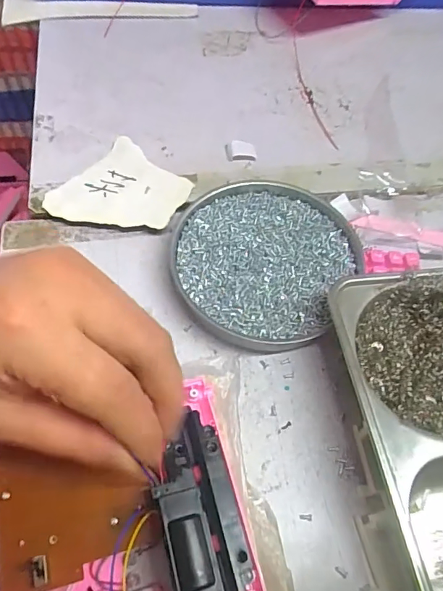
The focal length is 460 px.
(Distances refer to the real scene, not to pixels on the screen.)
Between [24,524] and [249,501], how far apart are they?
110mm

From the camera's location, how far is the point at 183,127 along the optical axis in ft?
1.363

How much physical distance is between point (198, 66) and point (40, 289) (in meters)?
0.382

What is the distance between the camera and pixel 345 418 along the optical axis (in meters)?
0.301

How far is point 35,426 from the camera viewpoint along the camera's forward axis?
0.177 m

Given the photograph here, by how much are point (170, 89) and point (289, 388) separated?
0.312 meters

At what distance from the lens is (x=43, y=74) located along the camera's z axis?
429 millimetres

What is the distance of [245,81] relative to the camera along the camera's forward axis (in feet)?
1.494

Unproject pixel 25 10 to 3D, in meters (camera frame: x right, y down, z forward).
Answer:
(-0.209, -0.304, 0.495)

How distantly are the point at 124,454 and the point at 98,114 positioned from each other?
33.7 cm

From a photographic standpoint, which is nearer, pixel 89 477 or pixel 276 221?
pixel 89 477

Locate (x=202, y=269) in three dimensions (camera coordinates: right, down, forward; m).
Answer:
(-0.014, -0.019, 0.337)

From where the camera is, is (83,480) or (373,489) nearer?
(83,480)

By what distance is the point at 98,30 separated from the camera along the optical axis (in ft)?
1.610

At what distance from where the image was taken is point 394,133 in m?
0.431

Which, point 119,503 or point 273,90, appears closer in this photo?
point 119,503

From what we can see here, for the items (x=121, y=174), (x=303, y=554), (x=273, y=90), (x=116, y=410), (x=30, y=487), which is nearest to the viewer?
(x=116, y=410)

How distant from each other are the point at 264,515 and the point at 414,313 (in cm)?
15.6

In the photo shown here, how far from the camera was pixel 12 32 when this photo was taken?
3.252 ft

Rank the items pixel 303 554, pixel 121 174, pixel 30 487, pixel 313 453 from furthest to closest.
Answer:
pixel 121 174 → pixel 313 453 → pixel 303 554 → pixel 30 487

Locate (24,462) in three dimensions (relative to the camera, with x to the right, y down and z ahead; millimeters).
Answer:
(-99, 84, 233)

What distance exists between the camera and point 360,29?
530 millimetres

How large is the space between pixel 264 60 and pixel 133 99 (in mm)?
147
